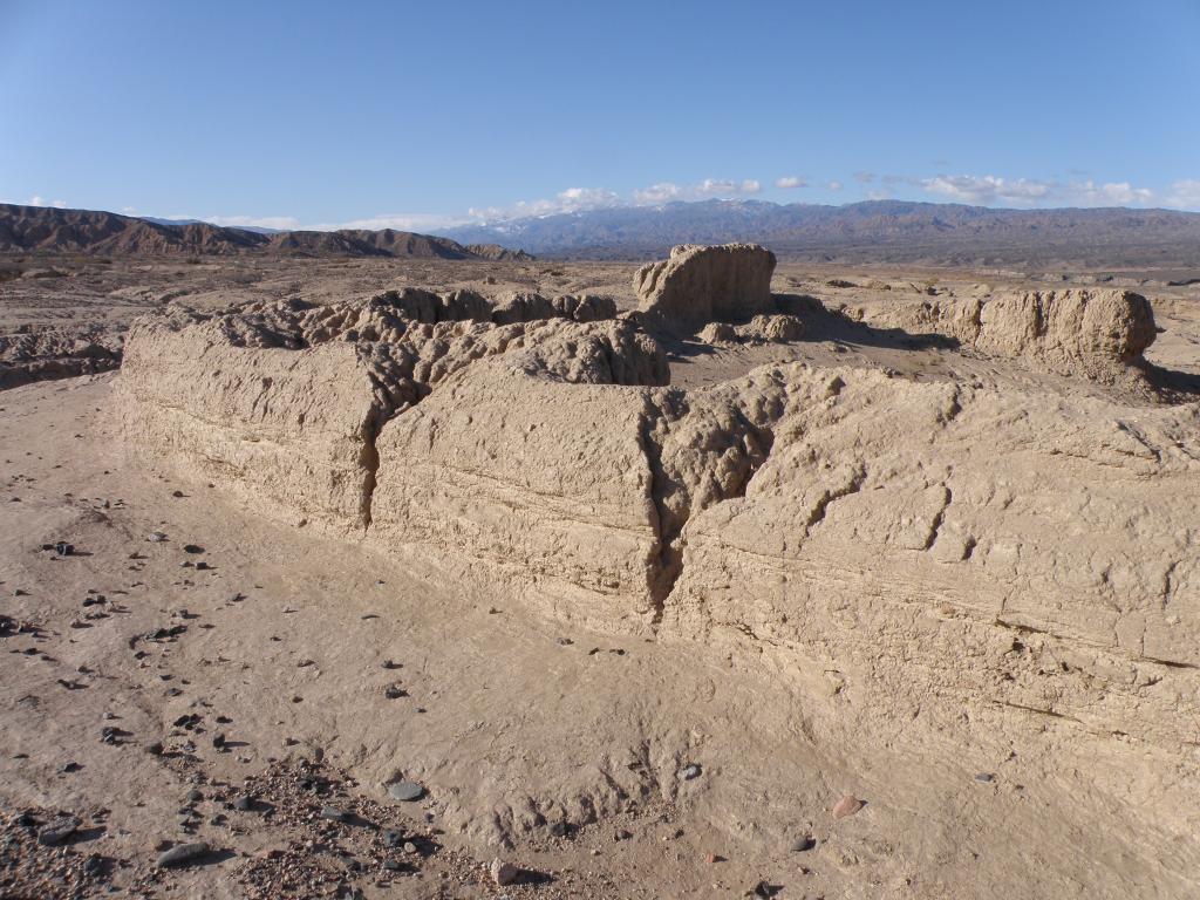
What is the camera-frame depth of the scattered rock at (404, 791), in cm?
387.5
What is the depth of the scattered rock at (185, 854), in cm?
335.2
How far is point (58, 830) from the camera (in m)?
3.43
